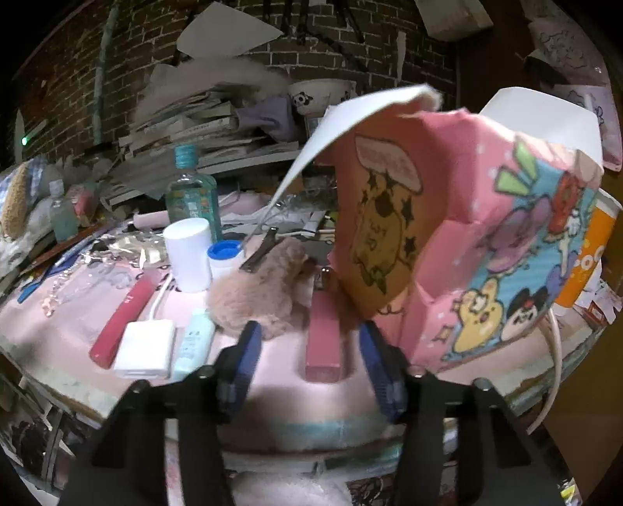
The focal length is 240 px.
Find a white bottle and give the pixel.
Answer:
(187, 253)

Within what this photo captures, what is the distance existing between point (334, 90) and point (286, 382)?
392 mm

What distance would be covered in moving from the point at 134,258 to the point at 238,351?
0.733 ft

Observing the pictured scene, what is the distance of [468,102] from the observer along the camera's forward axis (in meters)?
0.475

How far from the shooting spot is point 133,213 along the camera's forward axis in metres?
0.336

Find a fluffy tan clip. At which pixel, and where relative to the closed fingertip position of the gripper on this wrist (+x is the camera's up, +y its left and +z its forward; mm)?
(257, 299), offset (15, 33, 6)

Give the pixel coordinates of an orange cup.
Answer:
(584, 257)

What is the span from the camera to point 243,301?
0.442 ft

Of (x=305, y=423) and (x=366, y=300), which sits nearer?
(x=305, y=423)

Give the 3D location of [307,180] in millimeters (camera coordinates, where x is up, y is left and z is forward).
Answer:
(143, 7, 395)

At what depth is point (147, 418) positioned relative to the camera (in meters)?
0.051

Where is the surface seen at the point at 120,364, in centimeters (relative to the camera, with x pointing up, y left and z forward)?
(-6.1, 11.6, 10.0)

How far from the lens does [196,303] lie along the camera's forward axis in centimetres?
16.9

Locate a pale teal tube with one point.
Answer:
(194, 342)

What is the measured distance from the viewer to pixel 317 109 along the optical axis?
32.4 cm

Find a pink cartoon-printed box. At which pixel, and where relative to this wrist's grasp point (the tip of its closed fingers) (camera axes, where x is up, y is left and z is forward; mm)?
(486, 233), offset (46, -57, -67)

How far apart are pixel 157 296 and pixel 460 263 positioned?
0.667 feet

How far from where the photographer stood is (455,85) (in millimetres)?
509

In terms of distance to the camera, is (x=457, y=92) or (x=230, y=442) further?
(x=457, y=92)

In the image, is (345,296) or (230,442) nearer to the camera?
(230,442)

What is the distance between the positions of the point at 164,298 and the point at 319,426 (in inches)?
6.12

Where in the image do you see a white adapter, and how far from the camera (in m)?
(146, 348), 0.114 m

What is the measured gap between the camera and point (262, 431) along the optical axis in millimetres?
93
